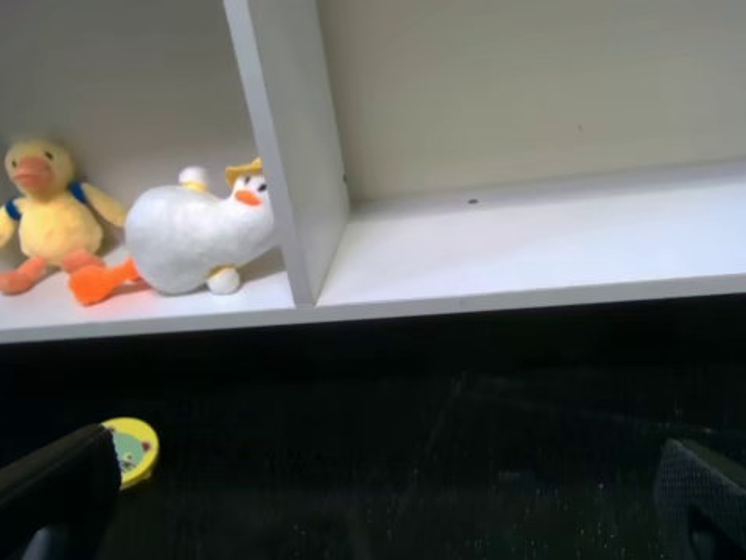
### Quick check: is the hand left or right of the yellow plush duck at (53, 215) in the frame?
right

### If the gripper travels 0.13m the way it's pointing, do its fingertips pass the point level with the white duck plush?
no

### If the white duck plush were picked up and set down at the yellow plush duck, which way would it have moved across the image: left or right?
left

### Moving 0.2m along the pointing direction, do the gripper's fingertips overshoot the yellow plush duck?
no

